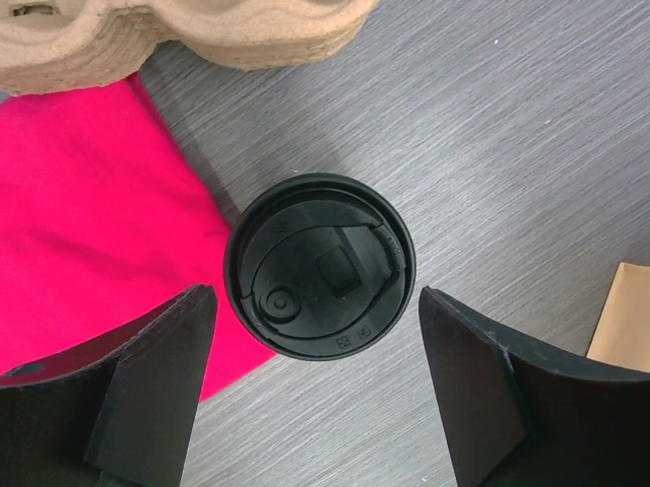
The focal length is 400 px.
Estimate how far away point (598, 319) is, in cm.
30.5
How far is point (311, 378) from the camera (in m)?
0.296
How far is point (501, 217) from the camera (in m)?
0.281
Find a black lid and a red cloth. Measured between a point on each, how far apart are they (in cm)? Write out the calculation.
Black lid: pixel (319, 266), depth ≈ 16.8 cm
Red cloth: pixel (81, 202), depth ≈ 23.2 cm
Difference across the image ≈ 14.5 cm
Depth difference = 23.2 − 16.8 = 6.4 cm
Distance = √(difference across the image² + depth difference²) = √(14.5² + 6.4²) = 15.8 cm
